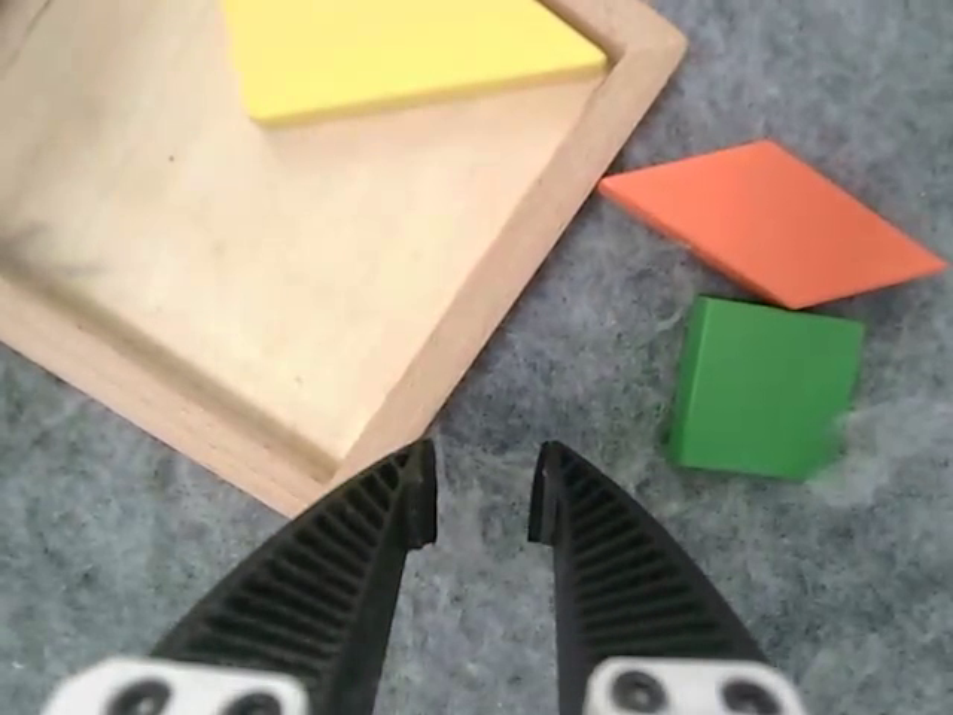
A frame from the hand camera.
(1) Suppose I mirror this picture across its vertical axis. Would the orange parallelogram then appear on the left or right?
[A] left [B] right
Solution: A
(2) Sliding a ruler held flat across the picture from its top edge downward, which of the orange parallelogram or the green square does the ruler reach first?
[A] the orange parallelogram [B] the green square
Solution: A
(3) If y coordinates were measured upward from the bottom edge of the photo, which of the orange parallelogram or the green square would have the smaller y?
[A] the orange parallelogram [B] the green square
Solution: B
(4) If the orange parallelogram were pushed a little toward the left edge of the frame, would it get farther from the centre?
[A] no [B] yes
Solution: A
